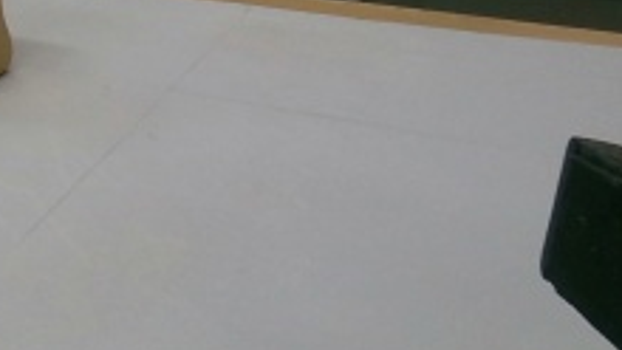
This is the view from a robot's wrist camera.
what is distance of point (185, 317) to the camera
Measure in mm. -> approximately 197 millimetres
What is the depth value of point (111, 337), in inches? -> approximately 7.3 inches
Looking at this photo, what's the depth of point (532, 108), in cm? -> approximately 34.2 centimetres
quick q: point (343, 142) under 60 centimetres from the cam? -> yep
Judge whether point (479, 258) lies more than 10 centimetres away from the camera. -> yep
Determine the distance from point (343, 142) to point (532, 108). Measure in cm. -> approximately 10.9 centimetres
